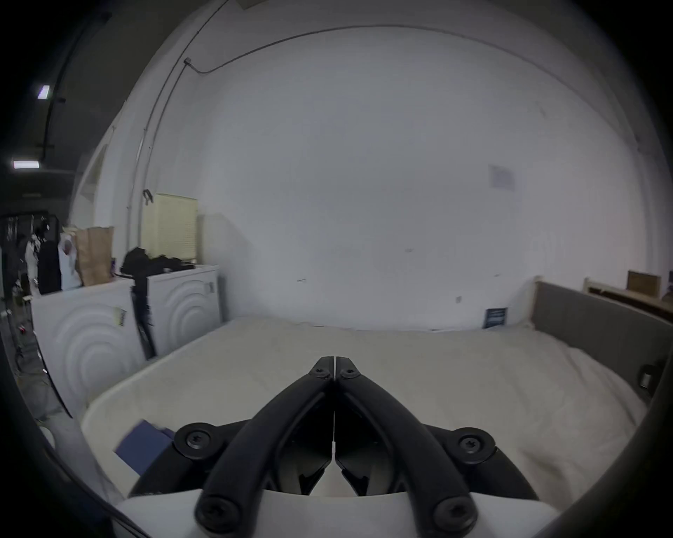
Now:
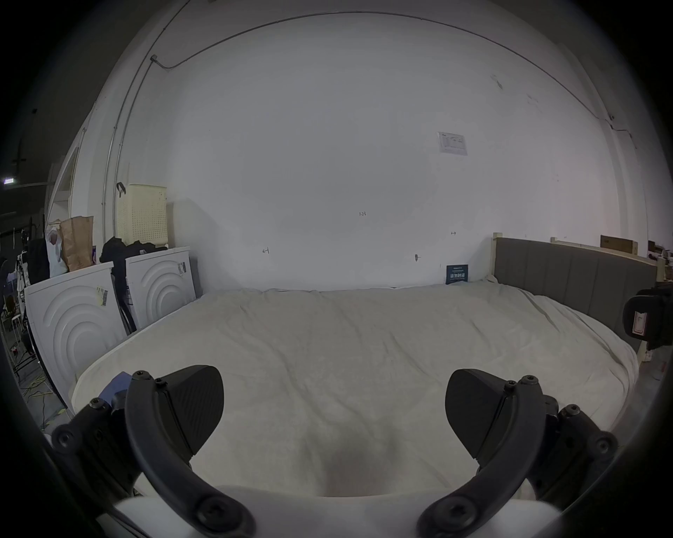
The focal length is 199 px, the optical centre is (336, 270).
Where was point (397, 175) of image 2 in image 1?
[446, 211]
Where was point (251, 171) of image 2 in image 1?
[290, 193]
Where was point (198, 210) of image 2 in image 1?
[230, 227]
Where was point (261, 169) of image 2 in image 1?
[301, 191]
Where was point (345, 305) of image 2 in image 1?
[386, 352]
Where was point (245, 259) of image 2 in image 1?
[277, 286]
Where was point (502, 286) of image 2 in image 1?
[539, 334]
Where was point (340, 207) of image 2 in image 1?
[385, 242]
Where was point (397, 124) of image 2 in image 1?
[447, 155]
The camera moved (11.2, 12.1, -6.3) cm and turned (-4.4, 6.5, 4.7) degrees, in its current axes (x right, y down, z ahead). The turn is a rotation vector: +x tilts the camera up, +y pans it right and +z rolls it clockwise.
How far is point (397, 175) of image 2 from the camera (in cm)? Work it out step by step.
In image 1: (446, 211)
Lens distortion: too large to triangulate
Estimated depth ≈ 112.6 cm
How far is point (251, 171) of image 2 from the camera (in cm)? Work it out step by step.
In image 1: (290, 193)
Lens distortion: too large to triangulate
Estimated depth ≈ 118.2 cm
